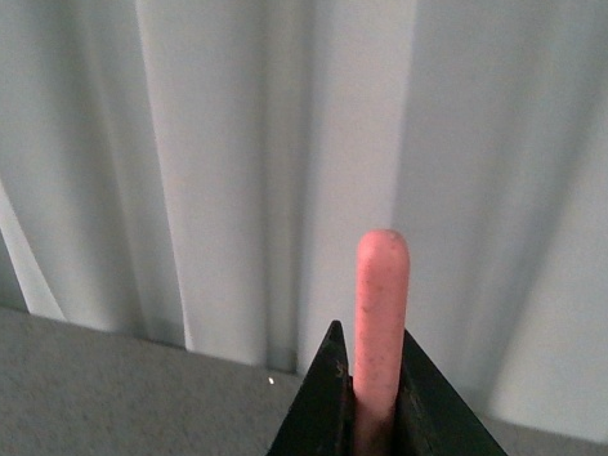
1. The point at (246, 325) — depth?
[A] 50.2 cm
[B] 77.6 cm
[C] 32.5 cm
[A] 50.2 cm
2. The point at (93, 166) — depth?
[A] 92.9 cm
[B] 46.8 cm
[B] 46.8 cm
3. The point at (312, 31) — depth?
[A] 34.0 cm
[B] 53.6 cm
[A] 34.0 cm
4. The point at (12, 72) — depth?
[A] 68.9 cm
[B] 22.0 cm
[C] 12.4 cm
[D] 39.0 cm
[D] 39.0 cm
